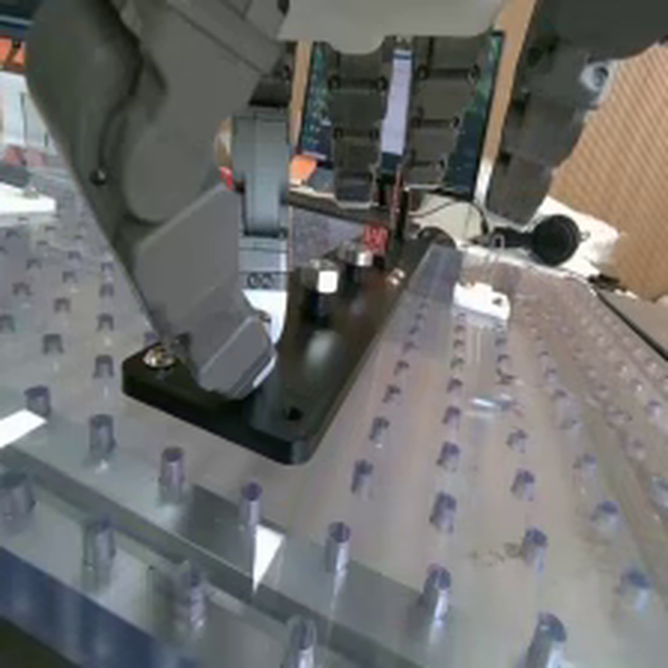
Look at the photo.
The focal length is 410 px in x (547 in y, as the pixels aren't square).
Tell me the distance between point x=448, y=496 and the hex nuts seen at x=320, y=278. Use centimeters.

That's roughly 10.7 cm.

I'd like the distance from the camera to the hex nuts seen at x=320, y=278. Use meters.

The camera is 0.199 m from the hex nuts seen at x=320, y=278.

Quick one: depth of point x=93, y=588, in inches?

Maybe 3.1 in.

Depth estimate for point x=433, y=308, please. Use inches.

The depth is 10.7 in.

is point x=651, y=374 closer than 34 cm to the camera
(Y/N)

Y

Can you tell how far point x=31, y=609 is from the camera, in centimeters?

The depth is 8.2 cm.

